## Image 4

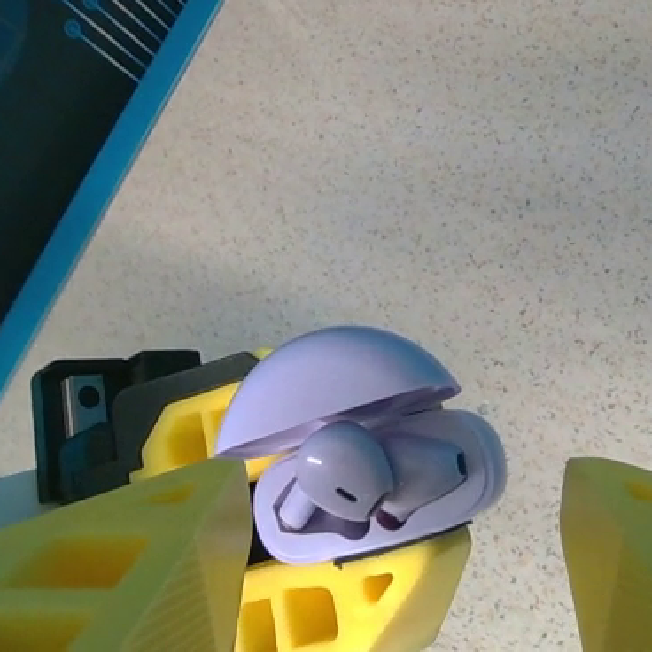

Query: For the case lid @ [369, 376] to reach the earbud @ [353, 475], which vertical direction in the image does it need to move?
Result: Down.
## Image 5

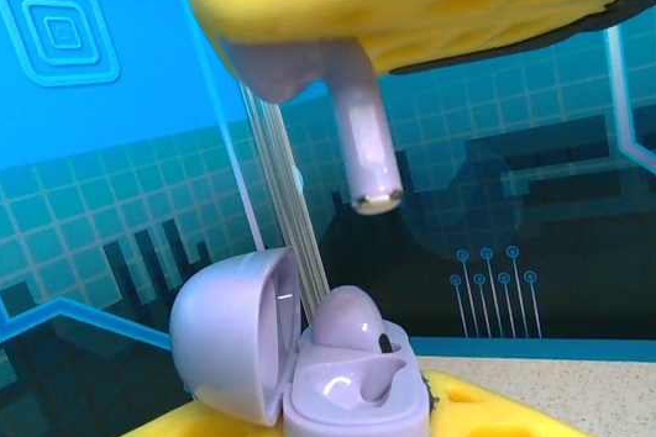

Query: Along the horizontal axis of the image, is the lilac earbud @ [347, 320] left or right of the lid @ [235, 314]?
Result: Right.
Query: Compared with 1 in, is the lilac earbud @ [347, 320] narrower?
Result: Yes.
